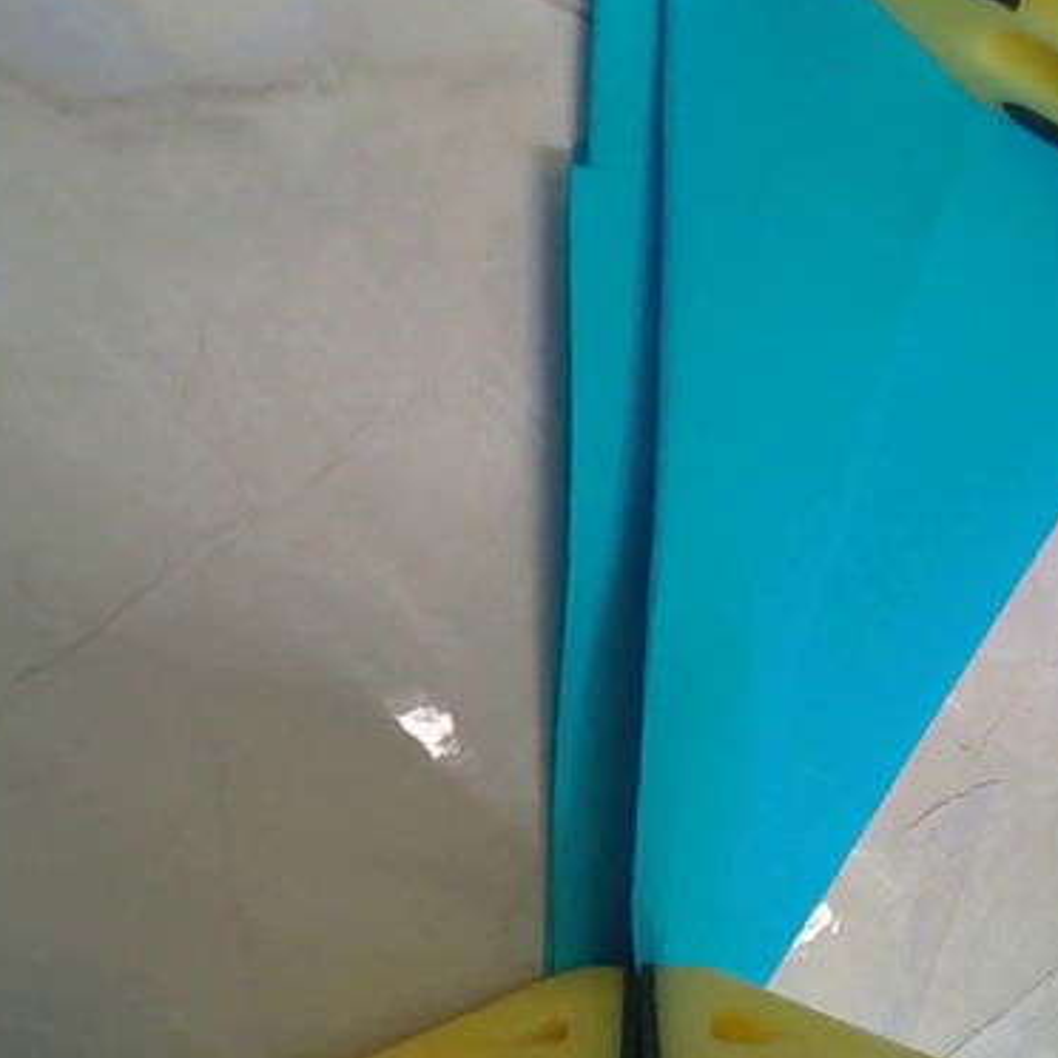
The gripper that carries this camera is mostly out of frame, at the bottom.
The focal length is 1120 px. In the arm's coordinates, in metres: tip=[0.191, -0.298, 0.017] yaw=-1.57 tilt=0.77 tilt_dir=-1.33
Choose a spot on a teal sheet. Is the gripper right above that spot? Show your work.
Teal sheet: at (908, 317)
Going straight down, the gripper lands at: (613, 1012)
Offset right in the picture ~ 0.033 m
Offset up in the picture ~ 0.056 m
Picture right, in the arm's axes = (cos(yaw), sin(yaw)) = (cos(-1.57), sin(-1.57)) = (0.001, -1.000)
Picture up, in the arm's axes = (-sin(yaw), cos(yaw)) = (1.000, 0.001)
Move = offset right * picture right + offset up * picture up = 0.033 * (0.001, -1.000) + 0.056 * (1.000, 0.001) = (0.056, -0.033) m
Goal = tip + move = (0.191, -0.298) + (0.056, -0.033) = (0.247, -0.331) m
Length of the move = sqrt(0.056**2 + (-0.033)**2) = 0.065 m
Lined up (within 0.02 m)? 0.065 >= 0.02, so no
